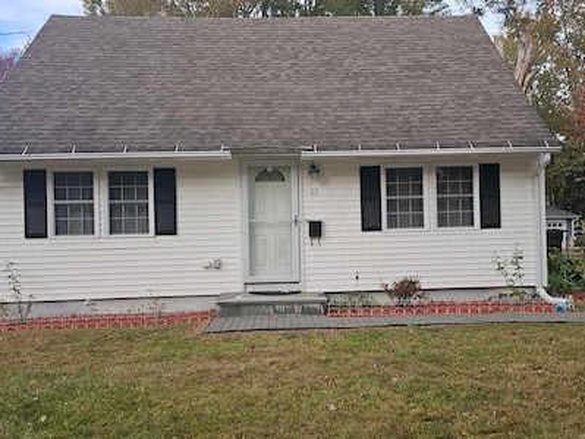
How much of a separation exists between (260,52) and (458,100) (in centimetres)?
407

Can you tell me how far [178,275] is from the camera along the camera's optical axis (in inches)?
385

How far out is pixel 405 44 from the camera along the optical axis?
12183 mm

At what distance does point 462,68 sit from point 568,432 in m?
8.64

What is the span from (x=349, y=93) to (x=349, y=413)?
7354mm

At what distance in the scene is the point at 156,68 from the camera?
1155 centimetres

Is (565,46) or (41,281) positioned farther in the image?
(565,46)

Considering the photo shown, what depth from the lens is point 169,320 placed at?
9.14m

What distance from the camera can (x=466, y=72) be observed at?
36.9 ft

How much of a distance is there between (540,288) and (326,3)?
23085 mm

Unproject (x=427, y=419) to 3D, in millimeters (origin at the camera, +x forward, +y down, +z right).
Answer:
(4344, 1437, 973)

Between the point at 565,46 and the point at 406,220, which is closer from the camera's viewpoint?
the point at 406,220

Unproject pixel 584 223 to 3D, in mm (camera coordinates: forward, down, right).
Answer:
(46113, 340, 22635)

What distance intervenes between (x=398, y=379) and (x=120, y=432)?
2306 mm

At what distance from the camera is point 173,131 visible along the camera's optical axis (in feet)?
32.4

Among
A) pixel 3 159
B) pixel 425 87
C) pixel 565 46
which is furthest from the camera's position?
pixel 565 46

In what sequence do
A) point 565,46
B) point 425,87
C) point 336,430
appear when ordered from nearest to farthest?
point 336,430, point 425,87, point 565,46

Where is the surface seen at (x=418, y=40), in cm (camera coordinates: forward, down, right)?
(1230, -365, 257)

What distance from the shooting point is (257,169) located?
995cm

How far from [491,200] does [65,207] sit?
6.78m

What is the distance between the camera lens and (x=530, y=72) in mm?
14986

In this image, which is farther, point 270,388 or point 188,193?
point 188,193

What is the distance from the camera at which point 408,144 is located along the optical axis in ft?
30.9
